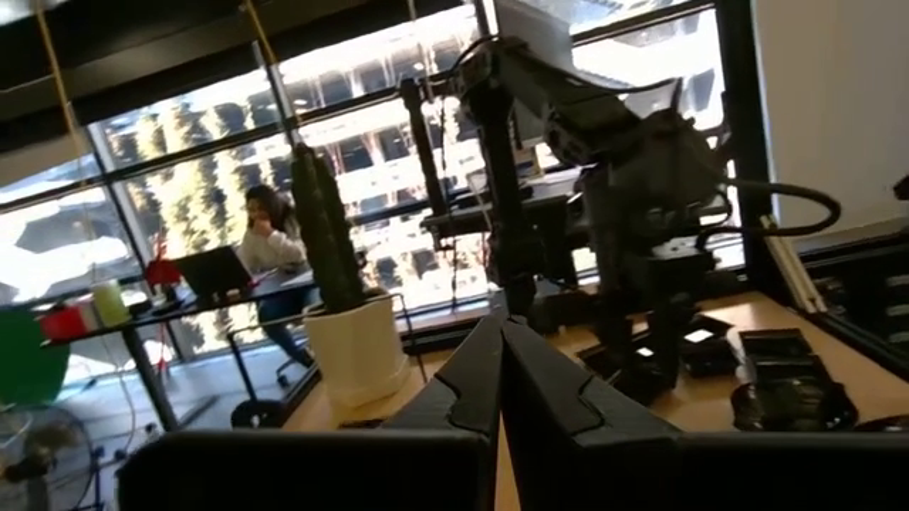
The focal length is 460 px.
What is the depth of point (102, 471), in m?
2.332
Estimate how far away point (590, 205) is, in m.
0.445
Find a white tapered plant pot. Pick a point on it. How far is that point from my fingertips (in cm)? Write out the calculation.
Where the fingertips would meet: pixel (501, 340), depth ≈ 11.0 cm
White tapered plant pot: pixel (355, 339), depth ≈ 63.5 cm
Forward = object depth - fingertip depth = 63.5 - 11.0 = 52.5 cm
Right of the fingertips ≈ -15.2 cm
Down from the fingertips ≈ 9.1 cm
Total distance = sqrt(forward^2 + right^2 + down^2) = sqrt(52.5^2 + (-15.2)^2 + 9.1^2) = 55.4 cm
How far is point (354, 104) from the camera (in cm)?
329.4
